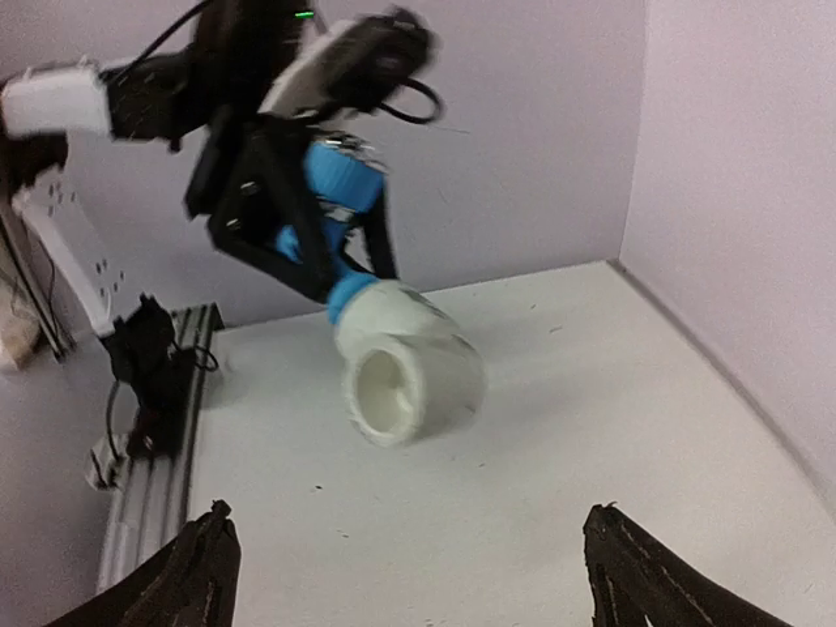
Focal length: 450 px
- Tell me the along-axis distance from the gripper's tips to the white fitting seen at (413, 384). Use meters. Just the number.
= 0.049
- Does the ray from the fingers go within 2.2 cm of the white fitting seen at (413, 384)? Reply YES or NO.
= YES.
